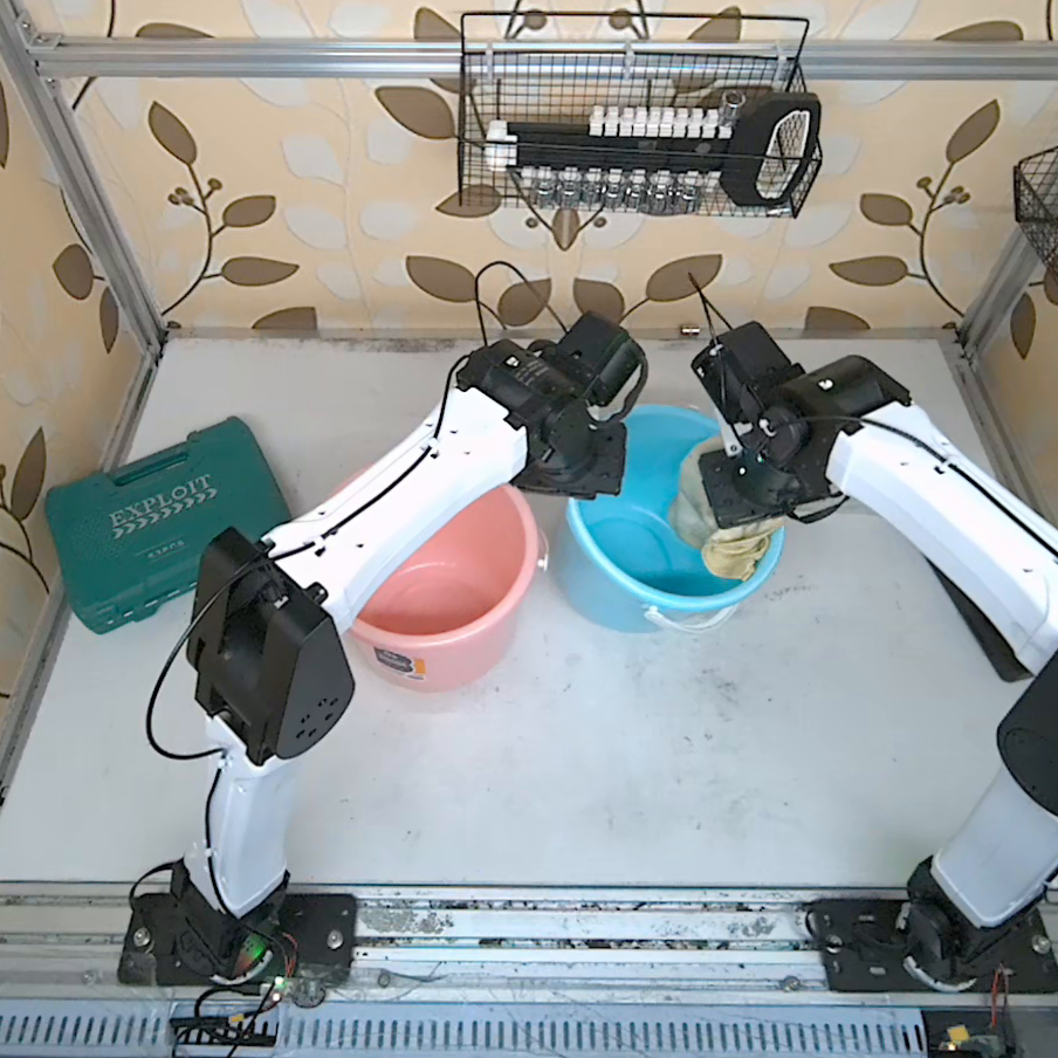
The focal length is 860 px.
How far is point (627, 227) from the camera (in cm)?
112.9
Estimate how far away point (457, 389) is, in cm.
59.1
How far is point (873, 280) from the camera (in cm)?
118.5
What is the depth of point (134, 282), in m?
1.18
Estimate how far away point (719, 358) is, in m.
0.69
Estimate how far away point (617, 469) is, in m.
0.75
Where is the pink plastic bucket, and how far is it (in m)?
(446, 623), 0.762 m
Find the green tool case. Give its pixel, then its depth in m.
(129, 540), 0.961 m
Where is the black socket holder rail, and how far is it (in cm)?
(767, 144), 85.0 cm
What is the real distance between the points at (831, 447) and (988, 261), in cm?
76.9
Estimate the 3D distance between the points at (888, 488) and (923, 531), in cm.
3.4
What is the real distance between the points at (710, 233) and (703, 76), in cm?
24.6
